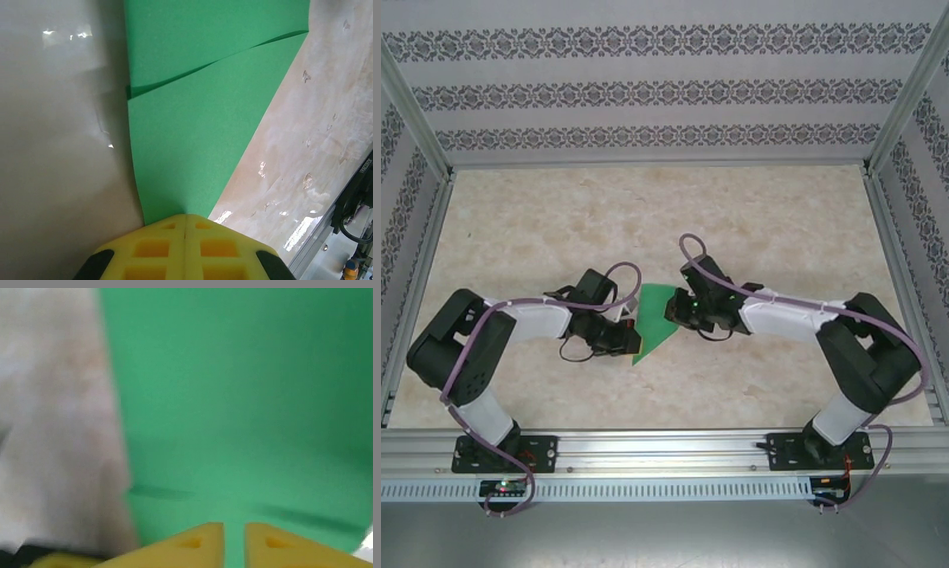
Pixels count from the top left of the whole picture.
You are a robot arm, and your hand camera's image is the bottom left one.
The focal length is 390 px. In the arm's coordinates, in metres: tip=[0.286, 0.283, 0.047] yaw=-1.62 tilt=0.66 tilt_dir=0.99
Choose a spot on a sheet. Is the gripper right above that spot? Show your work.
Sheet: pixel (243, 348)
Going straight down, the gripper lands at: (303, 489)
Offset right in the picture ≈ -0.018 m
Offset up in the picture ≈ 0.045 m
Picture right, in the arm's axes = (cos(yaw), sin(yaw)) = (cos(-1.62), sin(-1.62)) = (-0.049, -0.999)
Picture up, in the arm's axes = (-sin(yaw), cos(yaw)) = (0.999, -0.049)
Move = offset right · picture right + offset up · picture up = -0.018 · (-0.049, -0.999) + 0.045 · (0.999, -0.049) = (0.046, 0.016) m
New position = tip + move = (0.286, 0.283) + (0.046, 0.016) = (0.332, 0.299) m
Length of the move = √(0.046² + 0.016²) = 0.049 m
Lined up (within 0.02 m)? 0.049 ≥ 0.02, so no
